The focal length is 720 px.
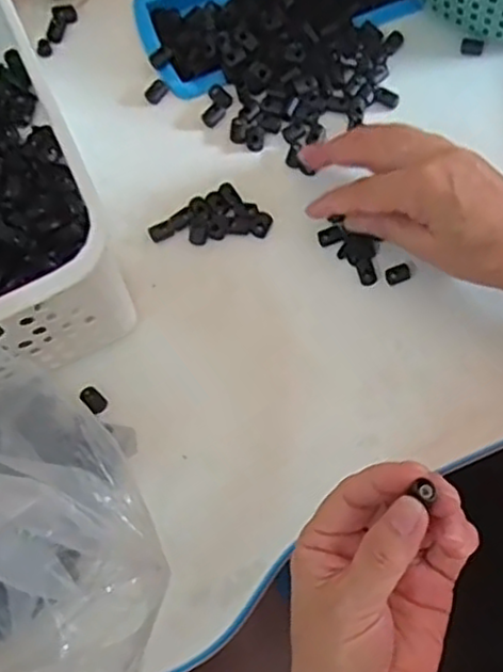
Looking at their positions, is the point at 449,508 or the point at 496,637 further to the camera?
the point at 496,637

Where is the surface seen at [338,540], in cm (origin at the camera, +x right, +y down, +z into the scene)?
(3.8, 9.0, 30.8)

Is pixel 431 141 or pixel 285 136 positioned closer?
pixel 431 141

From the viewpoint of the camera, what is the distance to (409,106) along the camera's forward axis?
499mm

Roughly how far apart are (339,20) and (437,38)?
0.068 metres

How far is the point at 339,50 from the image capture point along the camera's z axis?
51.5cm

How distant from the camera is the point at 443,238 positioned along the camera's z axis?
0.395 meters

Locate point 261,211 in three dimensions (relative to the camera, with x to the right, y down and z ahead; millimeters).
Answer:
(9, -76, 482)

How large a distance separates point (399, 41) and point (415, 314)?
200mm

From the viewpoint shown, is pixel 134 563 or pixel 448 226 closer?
pixel 134 563

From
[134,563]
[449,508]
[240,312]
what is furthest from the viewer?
[240,312]

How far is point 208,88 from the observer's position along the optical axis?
52.7cm

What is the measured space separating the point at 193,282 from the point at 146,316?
0.119ft

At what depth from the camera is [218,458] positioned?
0.432 m

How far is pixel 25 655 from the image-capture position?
349mm

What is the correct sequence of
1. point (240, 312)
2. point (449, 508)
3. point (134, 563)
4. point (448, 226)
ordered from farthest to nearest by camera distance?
1. point (240, 312)
2. point (448, 226)
3. point (134, 563)
4. point (449, 508)

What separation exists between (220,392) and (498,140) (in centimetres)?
25.1

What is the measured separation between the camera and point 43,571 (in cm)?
30.8

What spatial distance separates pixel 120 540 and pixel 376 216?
0.228 metres

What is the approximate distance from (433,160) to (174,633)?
0.297m

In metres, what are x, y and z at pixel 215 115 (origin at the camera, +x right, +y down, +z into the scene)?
(-0.020, -0.143, 0.518)

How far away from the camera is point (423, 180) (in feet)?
1.293

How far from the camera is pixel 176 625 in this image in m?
0.399
